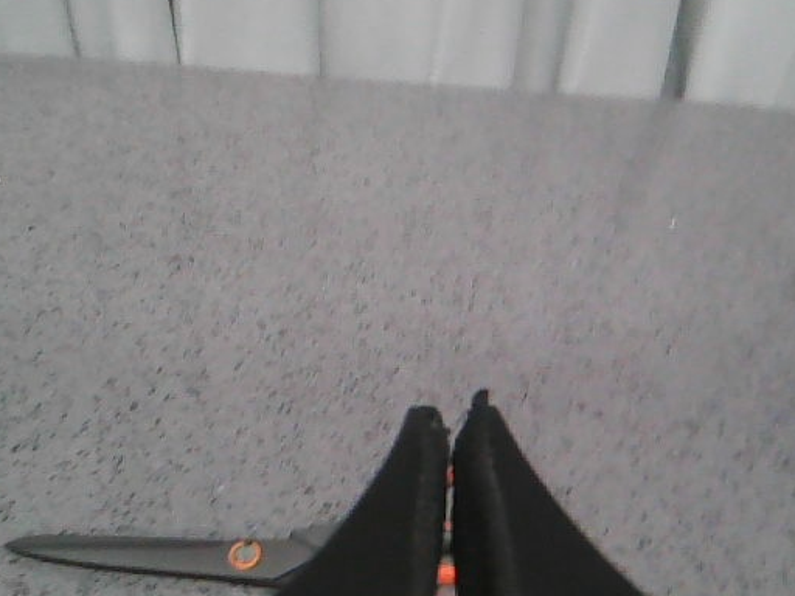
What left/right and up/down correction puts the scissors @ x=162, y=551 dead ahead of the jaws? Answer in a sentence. The alignment correction needed for the scissors @ x=162, y=551 in the tool frame is 9.9 cm left and 12.0 cm down.
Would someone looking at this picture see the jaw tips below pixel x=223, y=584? No.
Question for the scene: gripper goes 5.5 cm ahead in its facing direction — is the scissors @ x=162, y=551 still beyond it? Yes.
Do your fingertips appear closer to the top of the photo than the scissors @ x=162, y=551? Yes.
